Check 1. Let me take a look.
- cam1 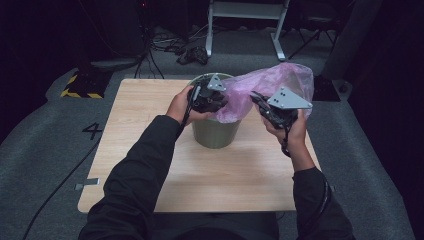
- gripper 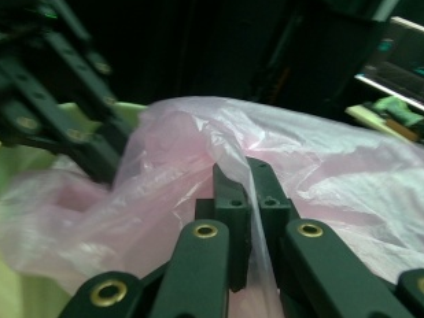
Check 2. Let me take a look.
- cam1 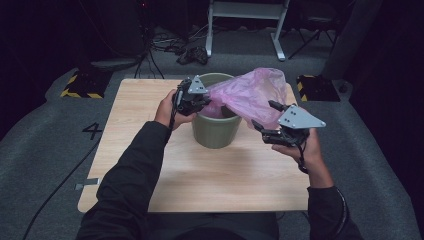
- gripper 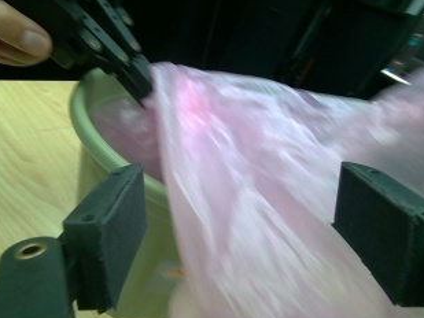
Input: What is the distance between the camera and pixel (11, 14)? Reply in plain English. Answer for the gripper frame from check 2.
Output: Pixel (11, 14) sits 17.9 centimetres from the camera.
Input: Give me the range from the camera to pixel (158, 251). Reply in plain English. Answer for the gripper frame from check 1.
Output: The camera is separated from pixel (158, 251) by 12.0 centimetres.
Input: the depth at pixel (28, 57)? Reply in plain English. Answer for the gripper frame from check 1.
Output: The camera depth at pixel (28, 57) is 15.6 centimetres.
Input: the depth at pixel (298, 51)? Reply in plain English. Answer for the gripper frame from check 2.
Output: The camera depth at pixel (298, 51) is 193.3 centimetres.
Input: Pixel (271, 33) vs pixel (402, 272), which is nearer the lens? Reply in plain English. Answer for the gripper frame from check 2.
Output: Looking at pixel (271, 33) and pixel (402, 272), what sits nearer the lens is pixel (402, 272).
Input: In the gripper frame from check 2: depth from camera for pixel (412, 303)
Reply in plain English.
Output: Relative to the camera, pixel (412, 303) sits at a depth of 7.1 centimetres.
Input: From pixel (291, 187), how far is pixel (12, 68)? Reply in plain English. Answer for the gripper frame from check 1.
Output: The segment joining pixel (291, 187) and pixel (12, 68) has a length of 14.2 centimetres.
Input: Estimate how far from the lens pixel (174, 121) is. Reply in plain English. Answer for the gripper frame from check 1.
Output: Judging by eye, pixel (174, 121) is 15.7 centimetres from the camera.
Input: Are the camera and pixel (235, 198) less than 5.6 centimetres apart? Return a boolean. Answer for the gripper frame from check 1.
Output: false
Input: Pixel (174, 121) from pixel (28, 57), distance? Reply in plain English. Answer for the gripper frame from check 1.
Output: The actual distance between pixel (174, 121) and pixel (28, 57) is close to 8.3 centimetres.
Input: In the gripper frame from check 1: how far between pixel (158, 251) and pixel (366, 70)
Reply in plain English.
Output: The estimated distance from pixel (366, 70) to pixel (158, 251) is 178.2 centimetres.
